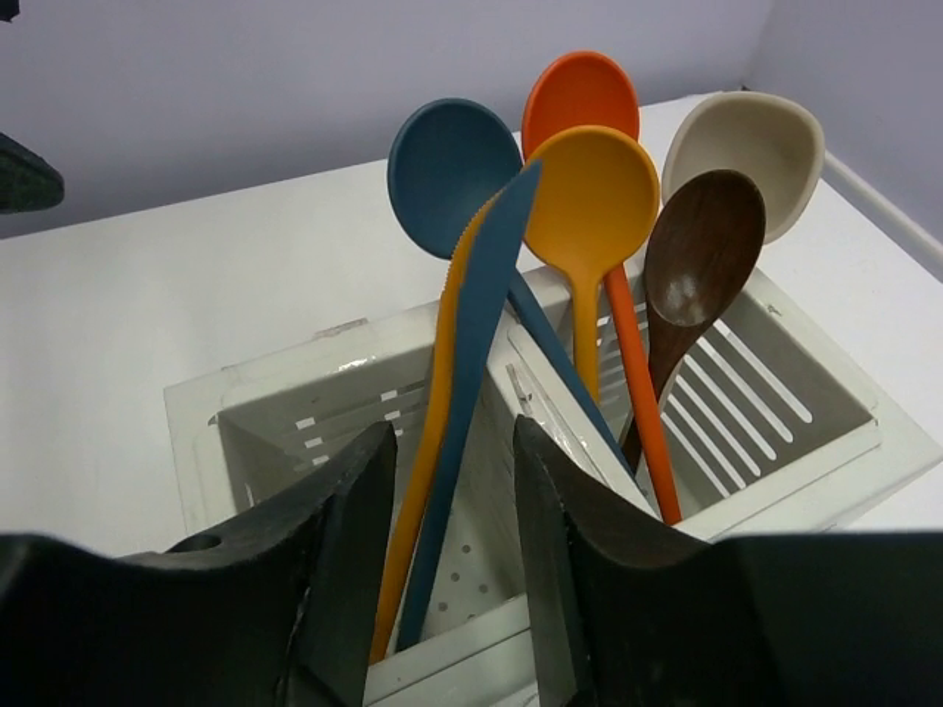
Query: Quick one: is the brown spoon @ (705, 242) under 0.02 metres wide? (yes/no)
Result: no
